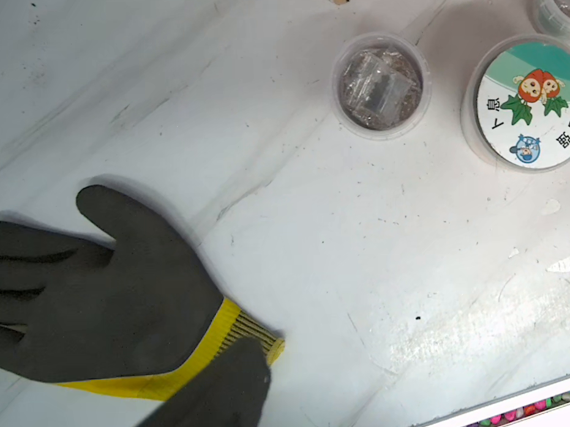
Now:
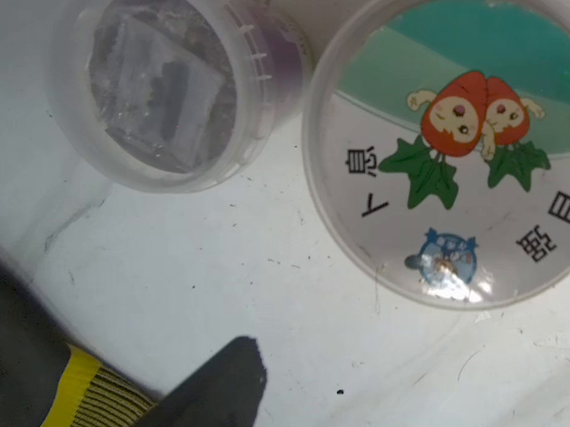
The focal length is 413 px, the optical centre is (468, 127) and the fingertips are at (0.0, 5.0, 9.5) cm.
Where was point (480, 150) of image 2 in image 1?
[540, 99]
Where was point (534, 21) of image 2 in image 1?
[560, 51]
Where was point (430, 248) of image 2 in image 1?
[520, 143]
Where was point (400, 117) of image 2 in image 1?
[509, 86]
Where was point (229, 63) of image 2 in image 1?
[420, 74]
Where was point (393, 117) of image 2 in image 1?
[506, 86]
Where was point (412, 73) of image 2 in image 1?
[515, 69]
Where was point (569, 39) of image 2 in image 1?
out of view
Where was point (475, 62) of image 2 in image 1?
[538, 65]
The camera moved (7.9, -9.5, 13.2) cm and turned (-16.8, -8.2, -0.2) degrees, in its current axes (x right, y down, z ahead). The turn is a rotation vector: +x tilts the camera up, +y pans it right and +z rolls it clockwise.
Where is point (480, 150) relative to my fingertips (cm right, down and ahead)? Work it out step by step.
Match in image 1: (540, 99)
Lens distortion: small
Corrected for the turn = (540, 99) rotated by (16.8, 8.2, 0.2) degrees = (611, -32)
Disparity in y = -32 − 150 = -182 px
Pixels from centre = -32 − 127 = -159 px
Depth = (focal length × move down − pixels from centre × move ahead) ÷ disparity = (413 × (-9.5) − (-159) × 13.2) ÷ (-182) = (-3923.5 − (-2098.8)) ÷ (-182) = -1824.7 ÷ (-182) = 10.0 cm
Right of the camera = (x − centre x) × depth ÷ focal length = (480 − 468) × 10.0 ÷ 413 = 0.3 cm
Down from the camera = (y − centre y) × depth ÷ focal length = (150 − 127) × 10.0 ÷ 413 = 0.6 cm
From the fingertips = (right, down, depth) − fingertips = (0.3, 0.6, 10.0) − (0.0, 5.0, 9.5) = (0.3, -4.4, 0.5) cm
Between the fingers? no
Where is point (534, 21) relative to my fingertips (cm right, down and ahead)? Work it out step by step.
Match in image 1: (560, 51)
Lens distortion: small
Corrected for the turn = (560, 51) rotated by (16.8, 8.2, 0.2) degrees = (640, -92)
Disparity in y = -92 − 21 = -113 px
Pixels from centre = -92 − 127 = -219 px
Depth = (focal length × move down − pixels from centre × move ahead) ÷ disparity = (413 × (-9.5) − (-219) × 13.2) ÷ (-113) = (-3923.5 − (-2890.8)) ÷ (-113) = -1032.7 ÷ (-113) = 9.1 cm
Right of the camera ≈ 1.4 cm
Down from the camera ≈ -2.2 cm
From the fingertips = (right, down, depth) − fingertips = (1.4, -2.2, 9.1) − (0.0, 5.0, 9.5) = (1.4, -7.2, -0.4) cm
Between the fingers? no
